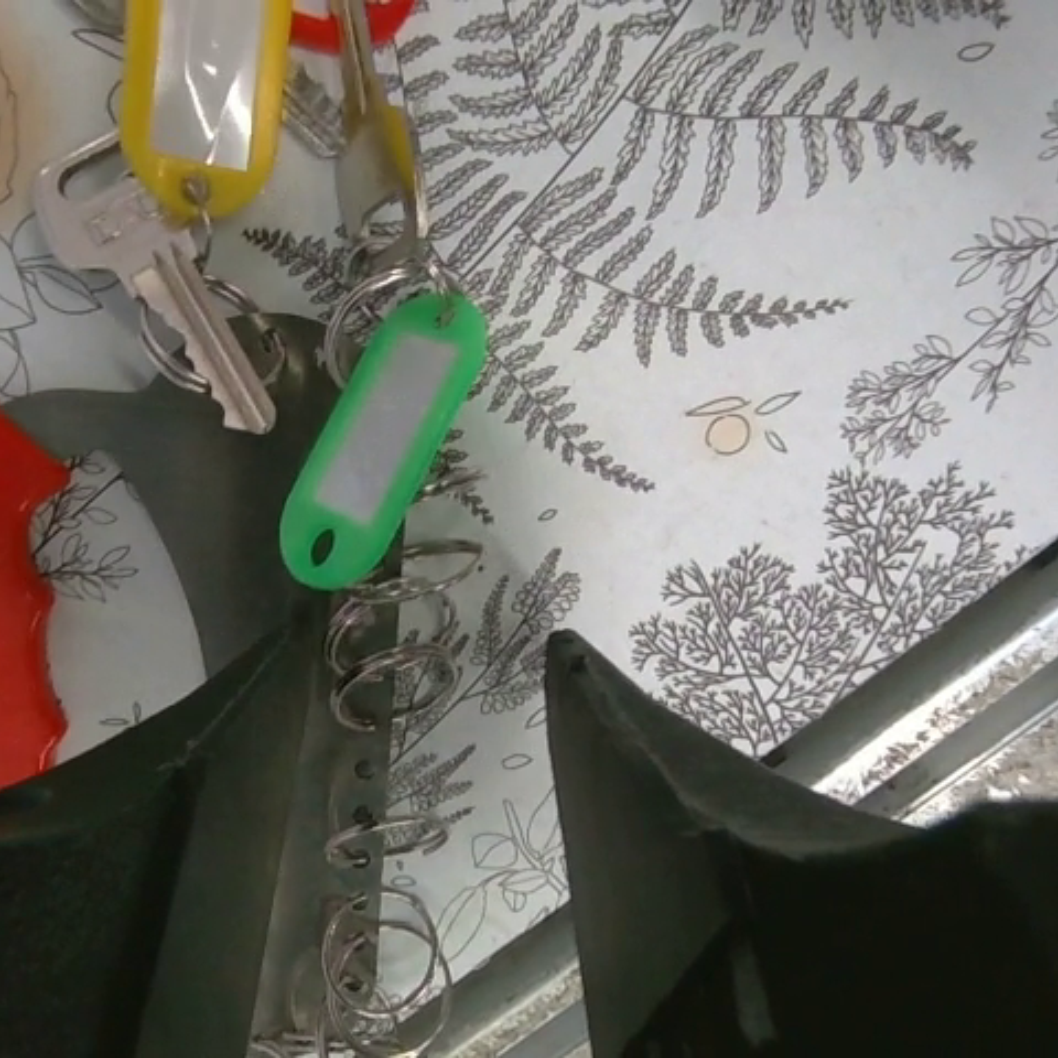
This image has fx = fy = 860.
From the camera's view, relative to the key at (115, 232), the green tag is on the right.
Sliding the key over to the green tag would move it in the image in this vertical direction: down.
